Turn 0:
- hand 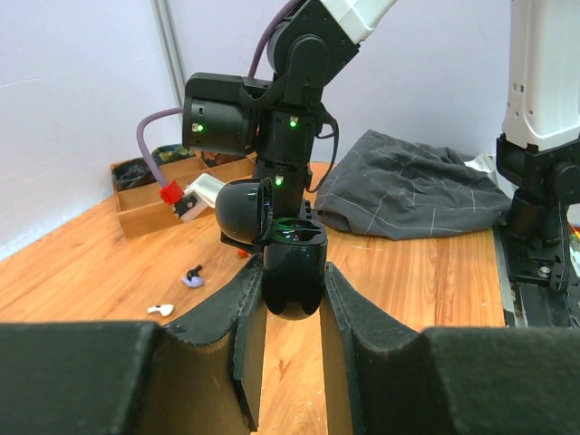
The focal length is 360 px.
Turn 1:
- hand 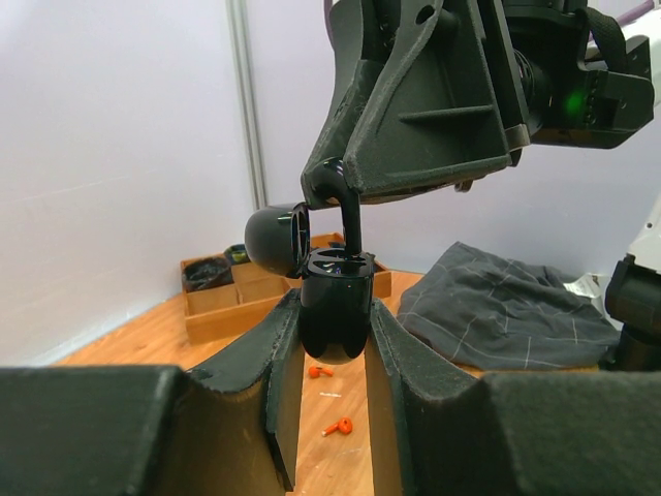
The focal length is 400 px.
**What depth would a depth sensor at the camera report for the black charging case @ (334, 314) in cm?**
11.1 cm

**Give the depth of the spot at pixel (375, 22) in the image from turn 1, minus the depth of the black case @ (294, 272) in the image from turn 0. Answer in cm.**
7.4 cm

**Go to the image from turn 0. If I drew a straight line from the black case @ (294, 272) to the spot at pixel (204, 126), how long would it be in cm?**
24.1 cm

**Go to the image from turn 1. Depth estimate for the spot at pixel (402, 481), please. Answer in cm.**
6.4 cm

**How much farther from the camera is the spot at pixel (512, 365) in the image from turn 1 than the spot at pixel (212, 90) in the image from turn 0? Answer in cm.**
20.4 cm

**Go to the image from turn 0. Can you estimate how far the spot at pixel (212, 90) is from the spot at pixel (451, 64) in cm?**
55.9 cm

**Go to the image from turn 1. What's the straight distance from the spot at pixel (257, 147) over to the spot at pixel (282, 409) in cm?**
95.3 cm

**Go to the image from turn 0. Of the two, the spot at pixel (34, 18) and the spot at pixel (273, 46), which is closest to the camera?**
the spot at pixel (273, 46)

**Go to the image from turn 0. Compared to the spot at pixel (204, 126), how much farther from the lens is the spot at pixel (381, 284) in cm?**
12.2 cm

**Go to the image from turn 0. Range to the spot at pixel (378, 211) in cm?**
52.2 cm

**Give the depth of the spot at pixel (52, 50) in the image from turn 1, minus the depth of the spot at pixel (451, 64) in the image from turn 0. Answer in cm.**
-10.1 cm

